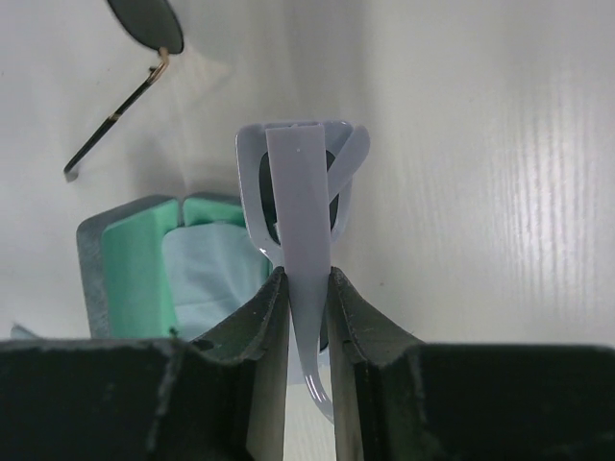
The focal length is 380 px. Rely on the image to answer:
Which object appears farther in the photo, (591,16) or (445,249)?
(445,249)

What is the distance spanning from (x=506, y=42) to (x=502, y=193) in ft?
0.24

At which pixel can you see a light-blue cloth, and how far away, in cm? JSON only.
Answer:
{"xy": [211, 274], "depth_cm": 26.4}

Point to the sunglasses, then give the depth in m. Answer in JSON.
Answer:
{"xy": [152, 21], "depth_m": 0.193}

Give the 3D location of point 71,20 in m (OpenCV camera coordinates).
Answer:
(-0.157, -0.139, 0.242)

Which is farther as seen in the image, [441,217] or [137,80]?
[137,80]

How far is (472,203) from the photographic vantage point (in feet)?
0.67

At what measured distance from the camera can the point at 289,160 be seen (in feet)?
0.39

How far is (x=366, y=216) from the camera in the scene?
22.6 cm

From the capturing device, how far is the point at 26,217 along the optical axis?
1.036 ft

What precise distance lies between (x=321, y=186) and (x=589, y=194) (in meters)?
0.15

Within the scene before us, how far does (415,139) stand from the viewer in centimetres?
20.3

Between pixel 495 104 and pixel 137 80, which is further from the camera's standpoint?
pixel 137 80

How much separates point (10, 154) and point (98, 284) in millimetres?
189

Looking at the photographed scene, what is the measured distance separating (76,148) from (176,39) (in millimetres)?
127

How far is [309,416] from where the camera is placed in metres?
0.29

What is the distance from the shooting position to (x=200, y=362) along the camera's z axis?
37mm

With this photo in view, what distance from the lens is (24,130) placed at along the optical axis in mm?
285

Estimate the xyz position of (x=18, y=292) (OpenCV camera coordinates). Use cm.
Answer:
(-27.8, 5.6, 35.2)
